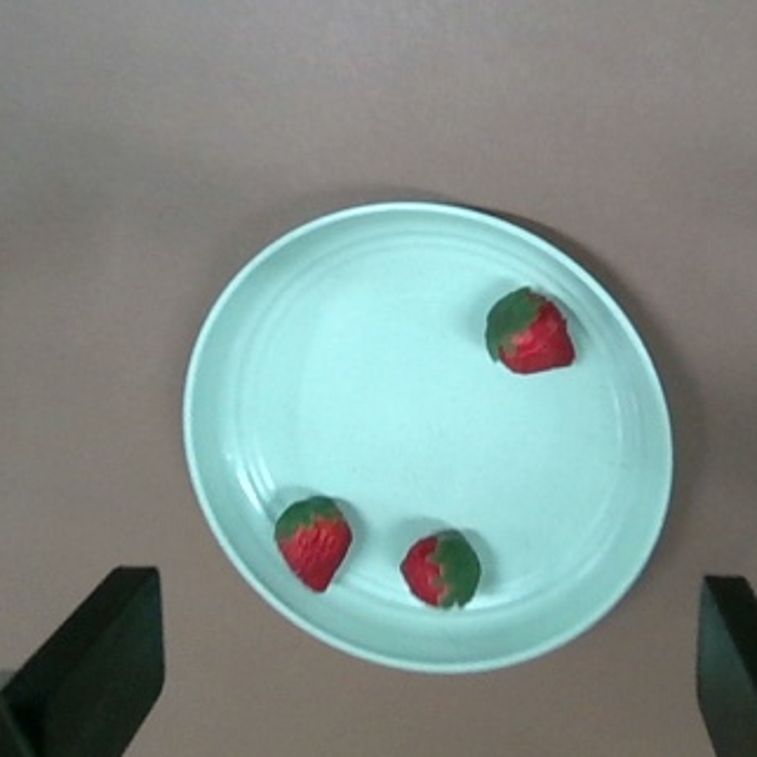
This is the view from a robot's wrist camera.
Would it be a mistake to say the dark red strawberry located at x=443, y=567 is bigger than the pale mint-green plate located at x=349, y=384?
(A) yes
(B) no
(A)
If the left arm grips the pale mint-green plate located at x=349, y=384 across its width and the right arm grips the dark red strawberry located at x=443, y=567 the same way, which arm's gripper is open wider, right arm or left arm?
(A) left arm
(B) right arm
(A)
